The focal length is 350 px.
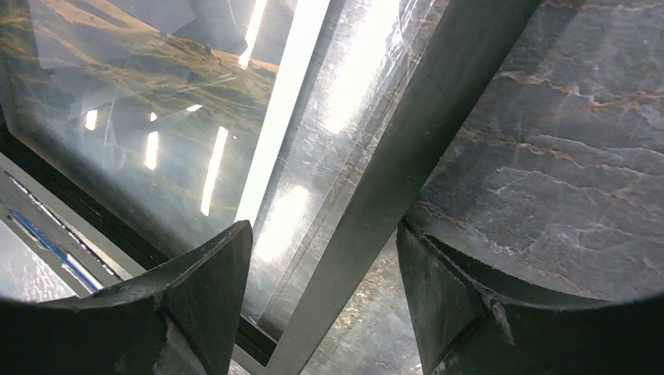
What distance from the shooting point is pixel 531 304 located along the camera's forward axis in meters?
0.055

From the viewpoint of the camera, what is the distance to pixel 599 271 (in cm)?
12.1

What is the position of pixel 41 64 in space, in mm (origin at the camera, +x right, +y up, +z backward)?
(-201, 85, -234)

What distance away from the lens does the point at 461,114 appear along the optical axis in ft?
0.371

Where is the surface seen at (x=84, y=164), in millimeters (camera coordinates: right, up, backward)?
(-192, 18, -263)

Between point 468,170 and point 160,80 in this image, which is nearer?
point 468,170

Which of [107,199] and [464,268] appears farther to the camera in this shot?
[107,199]

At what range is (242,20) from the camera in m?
0.142

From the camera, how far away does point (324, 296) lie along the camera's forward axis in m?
0.175

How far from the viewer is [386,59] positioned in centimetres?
12.6

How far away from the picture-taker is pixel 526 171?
0.119 meters

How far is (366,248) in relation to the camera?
152mm

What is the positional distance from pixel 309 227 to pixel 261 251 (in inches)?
1.83

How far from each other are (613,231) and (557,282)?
0.028 meters

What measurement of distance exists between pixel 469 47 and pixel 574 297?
73 millimetres

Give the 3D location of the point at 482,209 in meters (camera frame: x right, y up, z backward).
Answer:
(0.058, -0.009, -0.133)

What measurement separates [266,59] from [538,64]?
10.1cm

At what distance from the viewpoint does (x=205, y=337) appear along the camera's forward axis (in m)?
0.091

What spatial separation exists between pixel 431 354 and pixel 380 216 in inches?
2.21

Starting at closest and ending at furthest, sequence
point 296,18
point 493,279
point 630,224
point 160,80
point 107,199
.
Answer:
point 493,279 < point 630,224 < point 296,18 < point 160,80 < point 107,199

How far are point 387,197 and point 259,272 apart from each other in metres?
0.120

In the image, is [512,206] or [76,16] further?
[76,16]

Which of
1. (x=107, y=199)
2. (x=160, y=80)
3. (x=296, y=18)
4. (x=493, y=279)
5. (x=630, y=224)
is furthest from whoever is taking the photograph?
(x=107, y=199)
